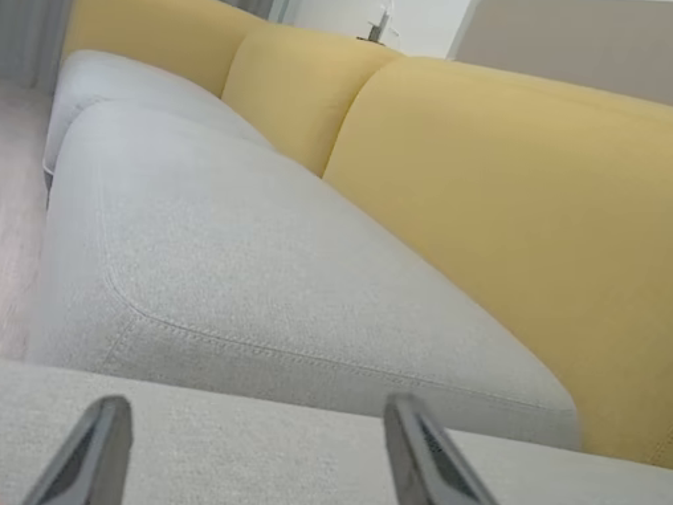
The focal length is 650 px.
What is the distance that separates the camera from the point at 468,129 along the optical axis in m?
1.190

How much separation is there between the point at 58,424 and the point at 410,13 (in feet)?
6.816

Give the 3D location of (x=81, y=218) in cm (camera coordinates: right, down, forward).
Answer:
(-29.0, -4.1, 72.7)

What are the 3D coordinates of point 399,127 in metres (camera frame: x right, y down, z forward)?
(0.122, -0.245, 1.397)

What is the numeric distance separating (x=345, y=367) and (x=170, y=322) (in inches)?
6.42

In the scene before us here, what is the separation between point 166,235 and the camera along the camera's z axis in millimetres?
648

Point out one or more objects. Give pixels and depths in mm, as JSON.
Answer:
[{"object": "grey sofa seat", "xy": [253, 282], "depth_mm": 601}, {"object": "yellow padded backrest", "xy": [599, 216], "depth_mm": 872}]

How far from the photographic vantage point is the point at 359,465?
321 millimetres

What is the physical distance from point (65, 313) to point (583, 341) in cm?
60.5

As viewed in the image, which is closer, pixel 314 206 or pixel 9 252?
pixel 314 206

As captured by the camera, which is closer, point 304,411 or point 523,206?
point 304,411

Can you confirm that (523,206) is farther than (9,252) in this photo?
No

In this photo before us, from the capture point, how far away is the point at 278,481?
276 mm

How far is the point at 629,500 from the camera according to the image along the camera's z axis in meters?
0.427

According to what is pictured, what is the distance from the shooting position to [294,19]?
3139 mm

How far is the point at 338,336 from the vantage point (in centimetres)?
59.6

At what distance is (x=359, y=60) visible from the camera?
168.1 cm

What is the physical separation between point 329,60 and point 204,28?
0.994 meters
